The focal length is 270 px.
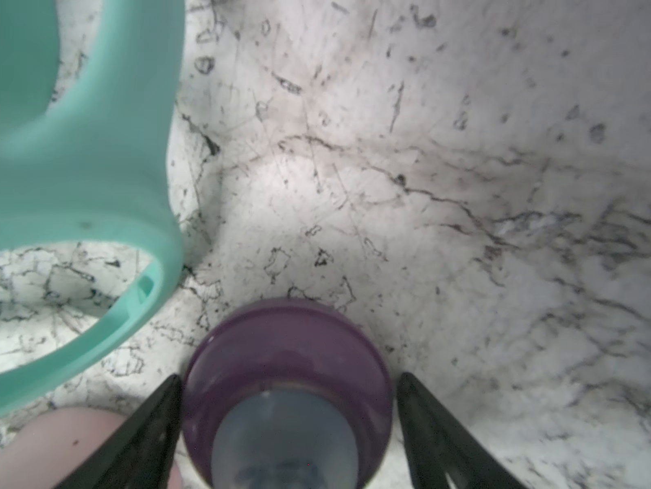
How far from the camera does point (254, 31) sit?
0.225 ft

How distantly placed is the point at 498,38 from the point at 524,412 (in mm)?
115

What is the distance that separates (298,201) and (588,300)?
3.86 inches

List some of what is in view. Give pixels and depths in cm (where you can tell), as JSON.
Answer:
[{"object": "purple ring", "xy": [286, 333]}, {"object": "pale teat", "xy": [77, 448], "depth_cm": 8.0}]

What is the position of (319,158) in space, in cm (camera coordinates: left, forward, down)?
(0.2, 7.9, -2.3)

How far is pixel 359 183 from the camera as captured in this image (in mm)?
82

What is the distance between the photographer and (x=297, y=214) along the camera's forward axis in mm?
82

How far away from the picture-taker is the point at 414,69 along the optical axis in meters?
0.076

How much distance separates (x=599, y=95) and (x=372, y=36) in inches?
2.51

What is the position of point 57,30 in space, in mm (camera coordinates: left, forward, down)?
(70, 61, -52)

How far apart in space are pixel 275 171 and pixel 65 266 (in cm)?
7.4

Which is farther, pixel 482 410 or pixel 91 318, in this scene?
pixel 482 410

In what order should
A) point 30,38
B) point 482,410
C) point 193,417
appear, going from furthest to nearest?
point 482,410 > point 193,417 > point 30,38

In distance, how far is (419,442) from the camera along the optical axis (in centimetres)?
8.4

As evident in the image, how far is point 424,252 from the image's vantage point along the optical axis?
9.0 cm

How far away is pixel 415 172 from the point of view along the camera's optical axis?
0.083m

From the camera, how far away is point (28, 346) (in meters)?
0.083
